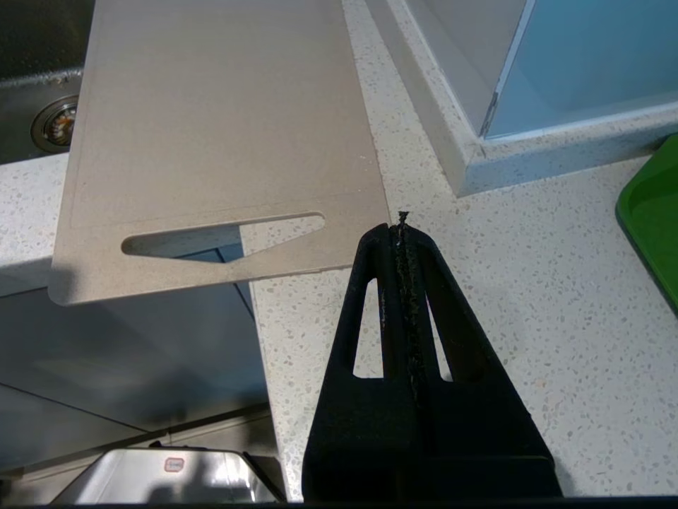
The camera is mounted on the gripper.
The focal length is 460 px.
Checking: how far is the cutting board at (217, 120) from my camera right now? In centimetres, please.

38.3 centimetres.

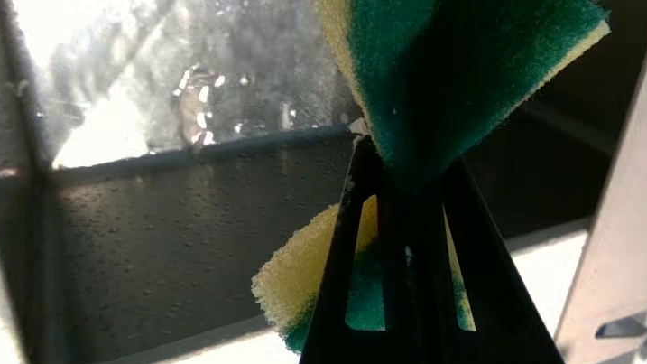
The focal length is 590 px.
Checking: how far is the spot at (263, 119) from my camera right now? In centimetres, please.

51.4 centimetres.

